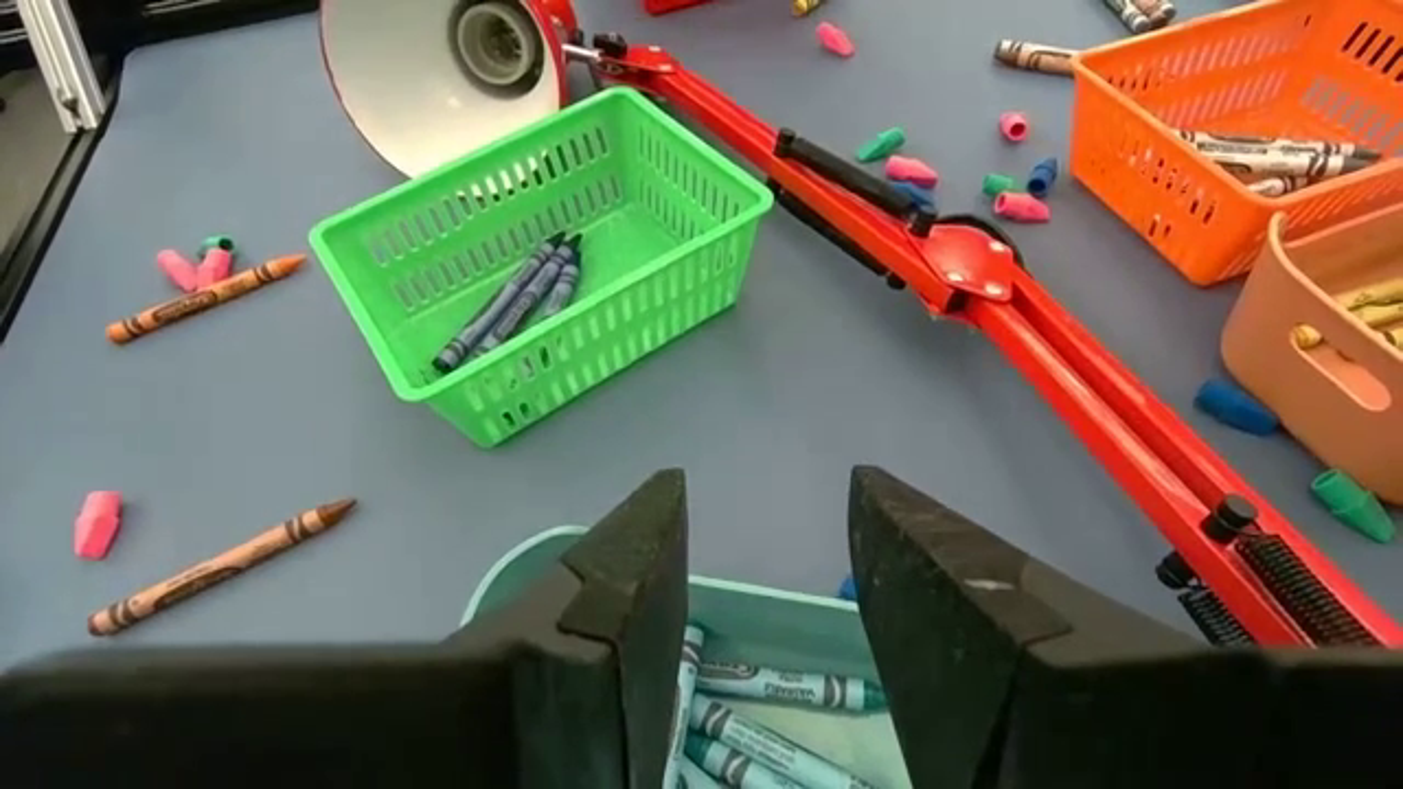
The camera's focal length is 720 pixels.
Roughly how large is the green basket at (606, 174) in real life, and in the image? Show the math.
Real size ~ 15.1 cm
Edge pixels: (373, 354), (721, 155)
Apparent size = sqrt((721 - 373)**2 + (354 - 155)**2) = 401 px
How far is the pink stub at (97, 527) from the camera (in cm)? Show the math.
Real size ~ 2.6 cm
Edge pixels: (97, 492), (97, 559)
Apparent size = 559 - 492 = 67 px
Distance = focal length * real size / apparent size = 720 * 2.6 / 67 = 27.9 cm
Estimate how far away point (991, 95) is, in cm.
39.3
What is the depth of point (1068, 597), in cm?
6.7
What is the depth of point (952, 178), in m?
0.35
